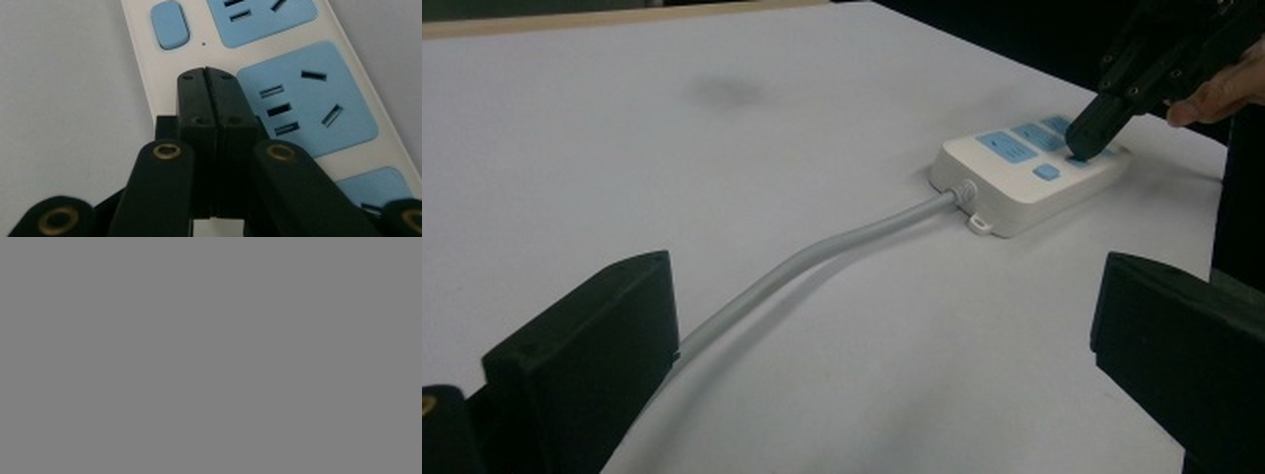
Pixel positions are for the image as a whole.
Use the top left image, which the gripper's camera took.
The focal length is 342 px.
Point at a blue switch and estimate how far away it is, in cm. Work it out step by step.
Pixel: (170, 24)
Edges: (153, 30), (183, 20)
Size in the image = √((183 − 153)² + (30 − 20)²) = 32 px
Real size ≈ 1.2 cm
Depth = focal length × real size ÷ size in the image = 342 × 1.2 ÷ 32 = 12.8 cm
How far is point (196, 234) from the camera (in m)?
0.096
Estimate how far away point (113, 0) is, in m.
0.170
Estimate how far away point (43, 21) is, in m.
0.176
